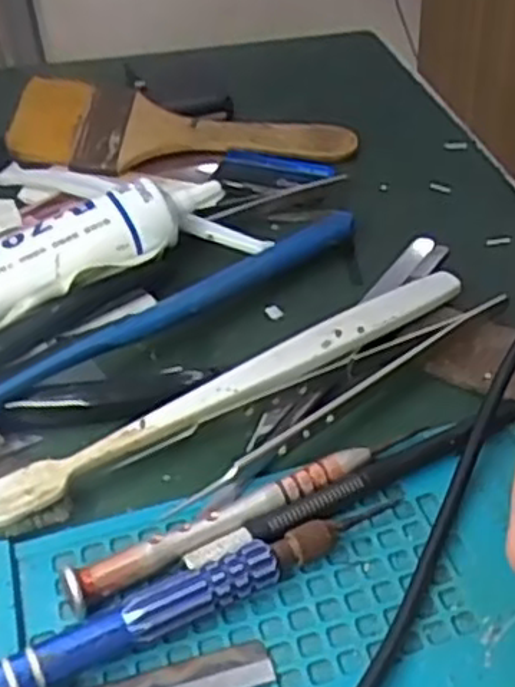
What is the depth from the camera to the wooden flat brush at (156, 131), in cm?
42.7
